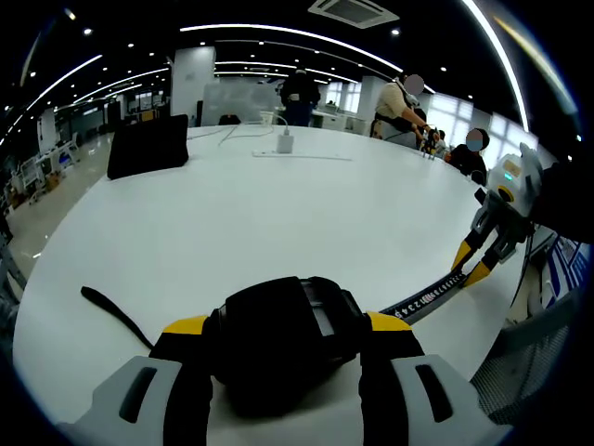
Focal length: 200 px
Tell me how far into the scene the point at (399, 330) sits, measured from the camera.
It's 7.8 cm away.
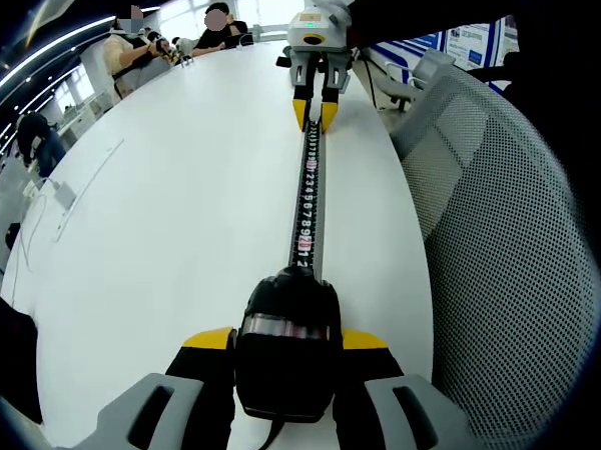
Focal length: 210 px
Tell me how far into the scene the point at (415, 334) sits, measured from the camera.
It's 14.0 cm away.
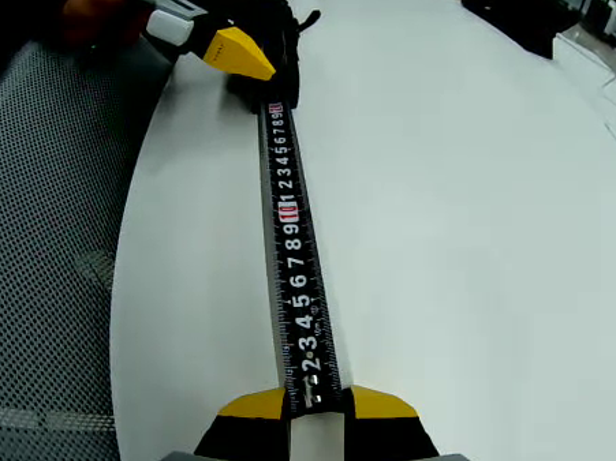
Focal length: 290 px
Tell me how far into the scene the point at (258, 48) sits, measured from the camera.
It's 16.9 cm away.
